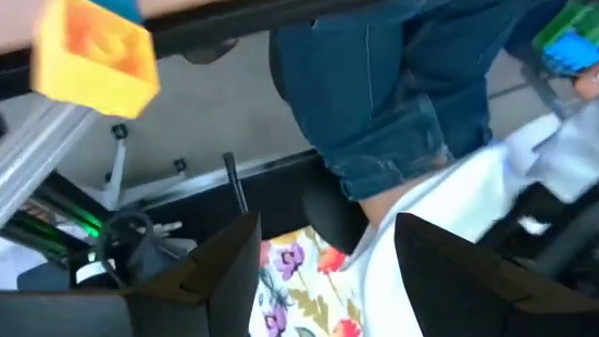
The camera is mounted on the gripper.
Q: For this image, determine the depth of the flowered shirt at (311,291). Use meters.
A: 1.851
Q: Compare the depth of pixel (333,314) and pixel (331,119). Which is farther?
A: pixel (333,314)
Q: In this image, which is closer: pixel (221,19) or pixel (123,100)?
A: pixel (123,100)
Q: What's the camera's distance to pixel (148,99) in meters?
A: 0.133
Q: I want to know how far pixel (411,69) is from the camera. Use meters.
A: 0.617
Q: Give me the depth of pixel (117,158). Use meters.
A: 1.433
